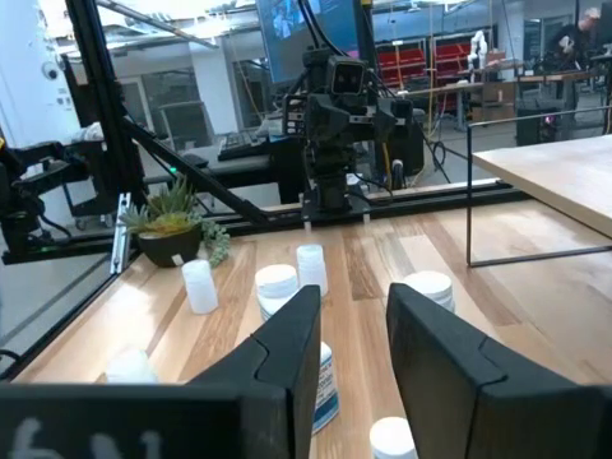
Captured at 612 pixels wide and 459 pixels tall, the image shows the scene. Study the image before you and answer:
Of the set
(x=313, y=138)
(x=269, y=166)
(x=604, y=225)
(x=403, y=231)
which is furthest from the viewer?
(x=269, y=166)

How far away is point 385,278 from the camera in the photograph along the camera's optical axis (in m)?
0.54

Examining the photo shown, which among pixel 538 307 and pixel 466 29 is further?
pixel 466 29

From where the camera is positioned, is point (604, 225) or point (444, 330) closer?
point (444, 330)

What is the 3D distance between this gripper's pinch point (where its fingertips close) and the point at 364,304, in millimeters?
382

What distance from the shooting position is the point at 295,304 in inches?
3.62

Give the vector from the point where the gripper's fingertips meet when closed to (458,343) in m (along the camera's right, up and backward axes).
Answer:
(0.013, 0.000, 0.038)

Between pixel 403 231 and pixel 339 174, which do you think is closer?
pixel 403 231

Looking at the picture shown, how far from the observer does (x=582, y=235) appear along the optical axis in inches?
22.42

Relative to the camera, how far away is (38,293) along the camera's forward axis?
2.148 ft

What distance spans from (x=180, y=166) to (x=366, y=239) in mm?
371

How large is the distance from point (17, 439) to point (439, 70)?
372.0cm

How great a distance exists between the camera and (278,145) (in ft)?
3.56

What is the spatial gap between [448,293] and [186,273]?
31.4cm

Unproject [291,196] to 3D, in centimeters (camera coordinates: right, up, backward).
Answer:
(-3.8, 8.5, -109.7)

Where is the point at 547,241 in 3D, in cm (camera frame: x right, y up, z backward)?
(33.6, -1.7, -56.4)

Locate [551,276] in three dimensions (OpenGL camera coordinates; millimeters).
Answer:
(290, -55, -478)

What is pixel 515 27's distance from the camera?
3237 mm

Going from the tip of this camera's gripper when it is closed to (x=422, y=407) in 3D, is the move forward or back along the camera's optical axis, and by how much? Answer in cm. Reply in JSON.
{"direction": "back", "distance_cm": 2.9}

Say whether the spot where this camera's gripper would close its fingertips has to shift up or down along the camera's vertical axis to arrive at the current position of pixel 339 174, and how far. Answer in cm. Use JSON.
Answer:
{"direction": "up", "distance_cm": 11.7}

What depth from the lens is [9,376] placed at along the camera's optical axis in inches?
17.52

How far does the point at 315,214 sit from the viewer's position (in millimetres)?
749

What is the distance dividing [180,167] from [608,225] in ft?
2.24

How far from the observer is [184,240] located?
67.5 cm

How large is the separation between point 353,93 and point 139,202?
1.472ft

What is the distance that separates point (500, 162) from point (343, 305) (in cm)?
23.0

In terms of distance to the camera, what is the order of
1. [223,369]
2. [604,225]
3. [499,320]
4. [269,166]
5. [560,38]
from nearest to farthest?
[223,369] < [604,225] < [499,320] < [269,166] < [560,38]
